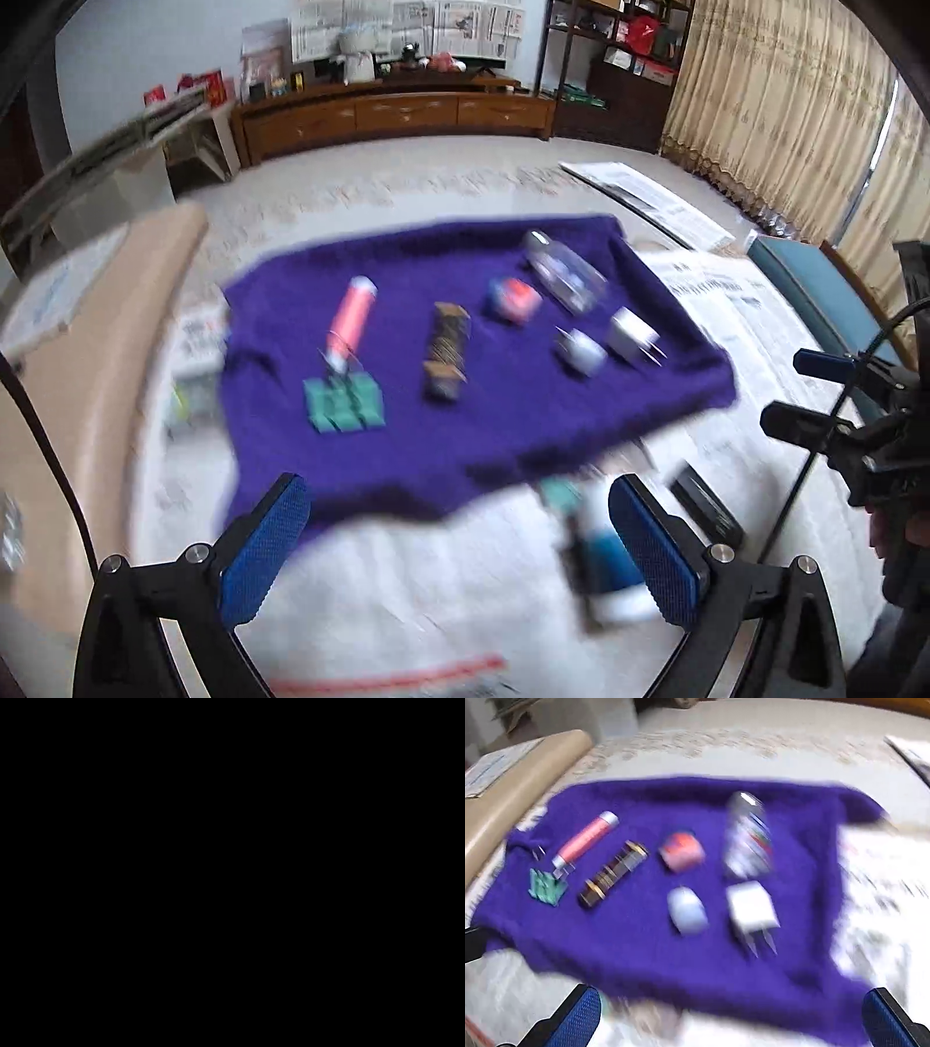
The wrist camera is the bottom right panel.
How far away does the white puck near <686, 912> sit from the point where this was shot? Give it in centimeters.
about 22.2 centimeters
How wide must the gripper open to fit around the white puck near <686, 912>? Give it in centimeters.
about 2.6 centimeters
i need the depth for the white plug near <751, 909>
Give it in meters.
about 0.209 meters
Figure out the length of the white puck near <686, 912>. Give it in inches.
about 1.5 inches
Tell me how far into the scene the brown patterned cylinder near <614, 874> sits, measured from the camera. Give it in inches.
about 10.6 inches
